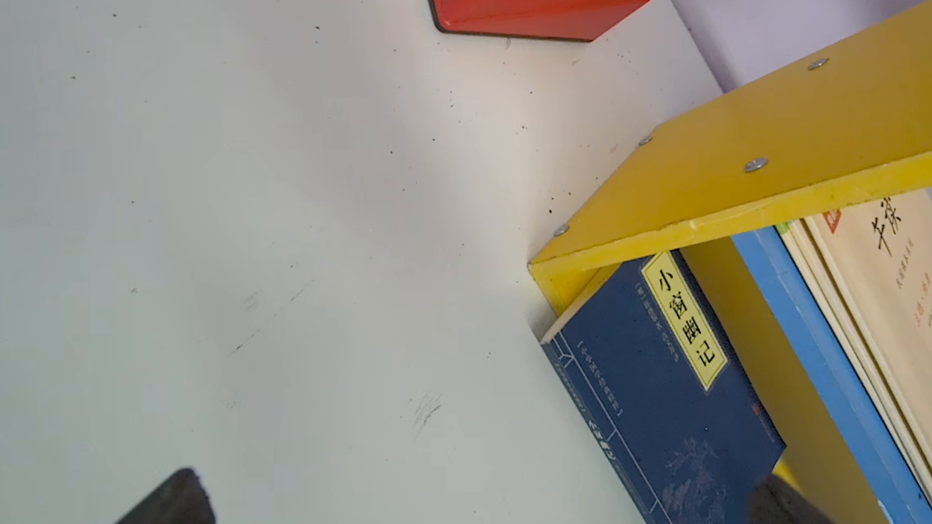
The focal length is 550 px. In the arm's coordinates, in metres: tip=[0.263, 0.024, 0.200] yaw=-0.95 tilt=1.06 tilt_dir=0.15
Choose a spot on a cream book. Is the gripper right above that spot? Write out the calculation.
Cream book: at (876, 257)
Spot straight below the gripper: (202, 467)
Error right in the picture ≈ 0.254 m
Error up in the picture ≈ 0.087 m
Picture right, in the arm's axes = (cos(yaw), sin(yaw)) = (cos(-0.95), sin(-0.95)) = (0.582, -0.813)
Picture up, in the arm's axes = (-sin(yaw), cos(yaw)) = (0.813, 0.582)
Move = error right × picture right + error up × picture up = 0.254 × (0.582, -0.813) + 0.087 × (0.813, 0.582) = (0.219, -0.156) m
New position = tip + move = (0.263, 0.024) + (0.219, -0.156) = (0.482, -0.132) m
Length of the move = √(0.219² + (-0.156)²) = 0.269 m
Lined up (within 0.02 m)? 0.269 ≥ 0.02, so no
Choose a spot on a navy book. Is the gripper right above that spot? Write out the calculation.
Navy book: at (641, 352)
Spot straight below the gripper: (202, 467)
Error right in the picture ≈ 0.239 m
Error up in the picture ≈ 0.057 m
Picture right, in the arm's axes = (cos(yaw), sin(yaw)) = (cos(-0.95), sin(-0.95)) = (0.582, -0.813)
Picture up, in the arm's axes = (-sin(yaw), cos(yaw)) = (0.813, 0.582)
Move = error right × picture right + error up × picture up = 0.239 × (0.582, -0.813) + 0.057 × (0.813, 0.582) = (0.185, -0.161) m
New position = tip + move = (0.263, 0.024) + (0.185, -0.161) = (0.448, -0.137) m
Length of the move = √(0.185² + (-0.161)²) = 0.245 m
Lined up (within 0.02 m)? 0.245 ≥ 0.02, so no
